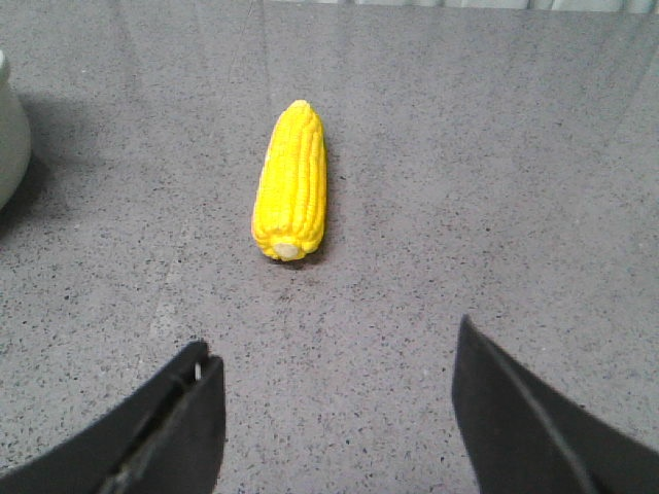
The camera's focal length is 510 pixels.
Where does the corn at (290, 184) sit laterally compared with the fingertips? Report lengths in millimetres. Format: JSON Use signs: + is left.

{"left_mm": 30}

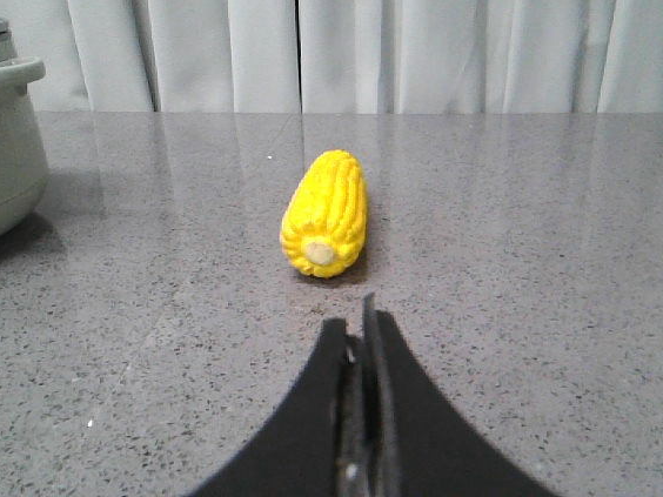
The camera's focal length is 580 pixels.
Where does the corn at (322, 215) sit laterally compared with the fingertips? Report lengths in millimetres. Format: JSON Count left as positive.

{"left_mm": 20}

